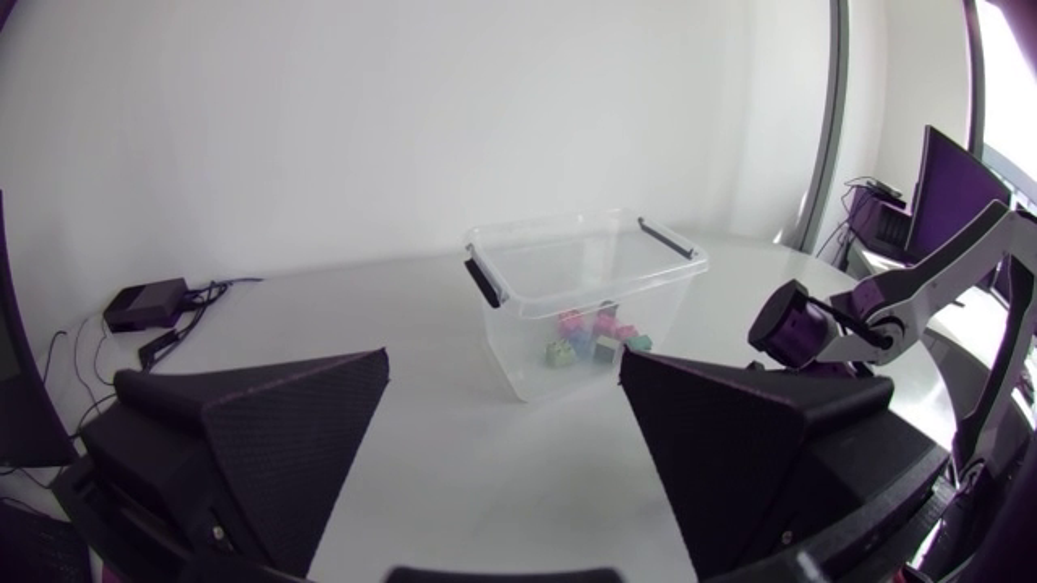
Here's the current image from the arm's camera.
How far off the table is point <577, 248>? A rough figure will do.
approximately 125 mm

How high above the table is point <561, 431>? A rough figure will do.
approximately 0 mm

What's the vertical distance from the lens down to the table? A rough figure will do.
approximately 377 mm

